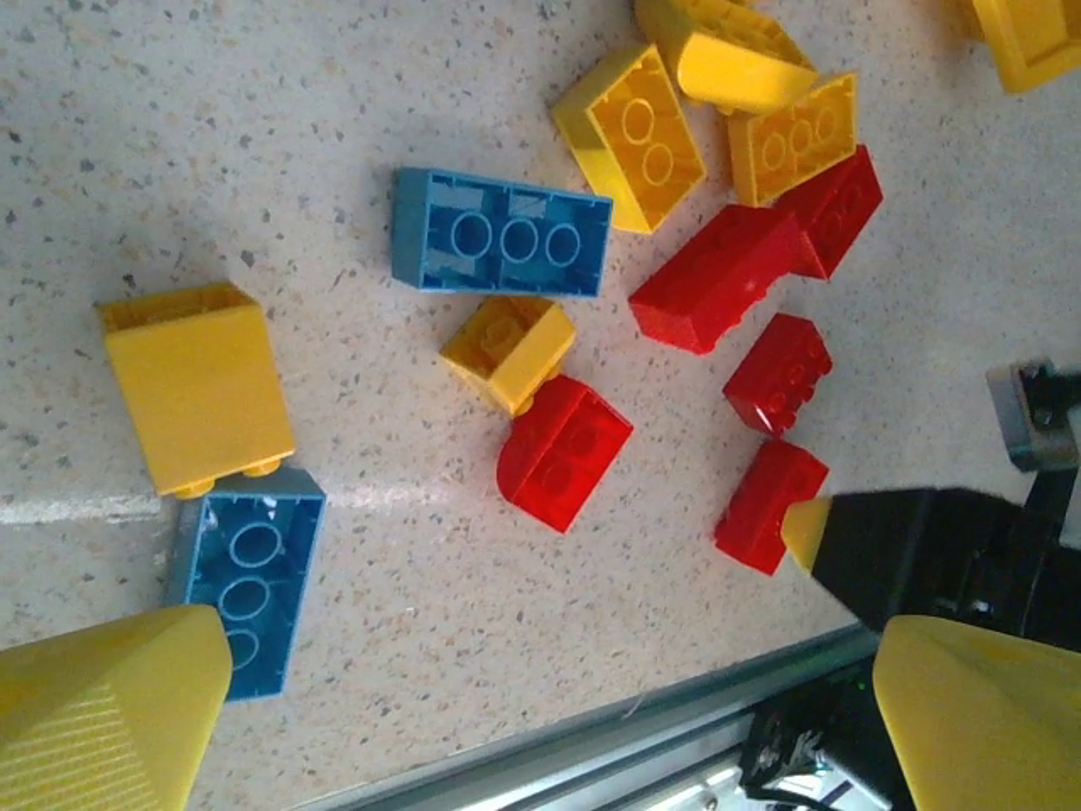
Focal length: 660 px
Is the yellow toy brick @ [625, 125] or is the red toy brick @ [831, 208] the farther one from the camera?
The red toy brick
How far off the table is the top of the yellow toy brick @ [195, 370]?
Approx. 3 cm
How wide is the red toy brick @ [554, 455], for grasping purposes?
Approx. 4 cm
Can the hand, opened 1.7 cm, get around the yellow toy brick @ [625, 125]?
No
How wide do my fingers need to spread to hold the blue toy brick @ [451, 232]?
Approx. 3 cm
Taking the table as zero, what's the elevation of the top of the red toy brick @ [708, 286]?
Approx. 3 cm
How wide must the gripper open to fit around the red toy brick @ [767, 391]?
Approx. 3 cm
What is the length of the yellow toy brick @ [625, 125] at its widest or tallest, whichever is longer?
Approx. 5 cm
